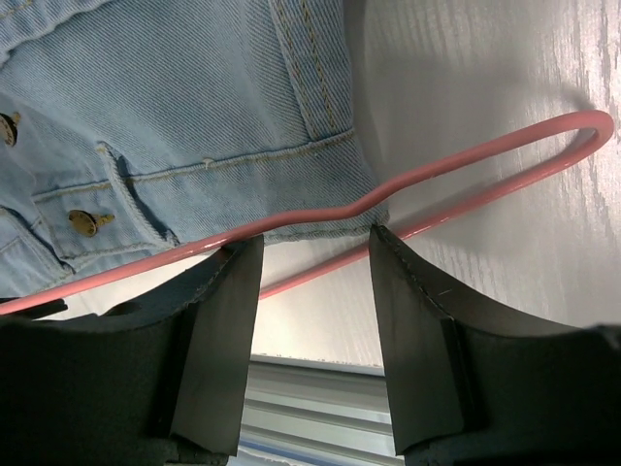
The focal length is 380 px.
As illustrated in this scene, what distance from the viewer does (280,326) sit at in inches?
8.33

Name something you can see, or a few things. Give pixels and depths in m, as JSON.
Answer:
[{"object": "skirt", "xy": [175, 106], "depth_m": 0.164}]

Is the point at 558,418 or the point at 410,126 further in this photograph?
the point at 410,126

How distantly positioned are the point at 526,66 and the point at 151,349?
0.140m

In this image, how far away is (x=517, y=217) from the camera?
0.470 ft

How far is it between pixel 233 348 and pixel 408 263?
0.194ft

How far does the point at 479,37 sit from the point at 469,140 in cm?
3.5

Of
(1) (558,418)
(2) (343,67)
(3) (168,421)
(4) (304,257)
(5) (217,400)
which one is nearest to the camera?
(1) (558,418)

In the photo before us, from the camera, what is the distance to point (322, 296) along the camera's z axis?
0.193 metres

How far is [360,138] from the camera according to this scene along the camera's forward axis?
0.157 meters

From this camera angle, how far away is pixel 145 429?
0.067m

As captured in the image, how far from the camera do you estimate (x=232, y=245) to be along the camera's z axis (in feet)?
0.479

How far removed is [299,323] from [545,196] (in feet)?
0.427

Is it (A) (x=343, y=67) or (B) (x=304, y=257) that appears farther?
(B) (x=304, y=257)

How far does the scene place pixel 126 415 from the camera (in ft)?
0.203

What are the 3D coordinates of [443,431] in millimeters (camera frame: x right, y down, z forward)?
(26, 40, 76)

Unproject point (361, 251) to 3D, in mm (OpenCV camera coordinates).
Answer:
(22, 7, 174)

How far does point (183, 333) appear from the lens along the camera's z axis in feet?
0.263
